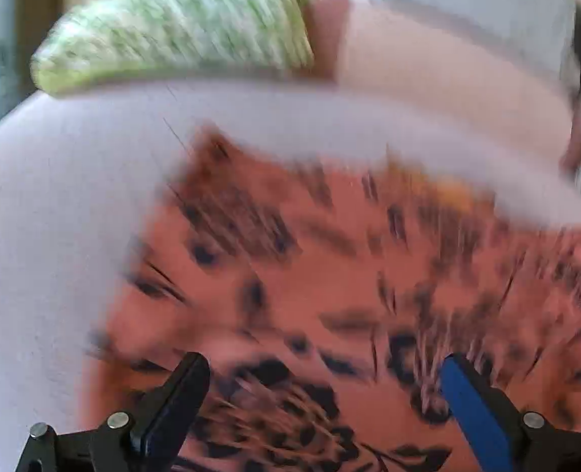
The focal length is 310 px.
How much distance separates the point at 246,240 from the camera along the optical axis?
23.2cm

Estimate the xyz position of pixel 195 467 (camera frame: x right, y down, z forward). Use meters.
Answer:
(-0.052, 0.114, 0.120)

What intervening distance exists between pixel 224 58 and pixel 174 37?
96mm

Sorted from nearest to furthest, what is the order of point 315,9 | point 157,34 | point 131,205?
point 131,205 → point 157,34 → point 315,9

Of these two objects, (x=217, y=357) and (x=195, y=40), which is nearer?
(x=217, y=357)

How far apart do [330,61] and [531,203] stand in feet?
1.50

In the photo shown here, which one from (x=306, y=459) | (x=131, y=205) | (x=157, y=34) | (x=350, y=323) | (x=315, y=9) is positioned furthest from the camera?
(x=315, y=9)

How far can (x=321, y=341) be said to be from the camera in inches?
7.01

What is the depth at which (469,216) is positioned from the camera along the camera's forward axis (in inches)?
11.73

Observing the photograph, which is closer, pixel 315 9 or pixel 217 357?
pixel 217 357

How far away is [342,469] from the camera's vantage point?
12.9 cm

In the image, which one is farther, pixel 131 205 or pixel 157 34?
pixel 157 34

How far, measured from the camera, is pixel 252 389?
15.5cm

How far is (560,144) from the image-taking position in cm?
55.8

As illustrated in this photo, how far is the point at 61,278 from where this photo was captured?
0.614 ft

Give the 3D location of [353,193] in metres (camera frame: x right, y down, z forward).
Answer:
(0.057, -0.040, 0.282)

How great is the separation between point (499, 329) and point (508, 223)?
17.8 cm

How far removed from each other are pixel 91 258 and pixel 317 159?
0.830 ft

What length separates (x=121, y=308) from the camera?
18.0cm

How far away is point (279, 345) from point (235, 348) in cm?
2.6

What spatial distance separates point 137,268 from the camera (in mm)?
205

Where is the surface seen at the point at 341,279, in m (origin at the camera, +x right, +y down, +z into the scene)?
(0.034, 0.029, 0.204)

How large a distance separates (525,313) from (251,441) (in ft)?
0.79
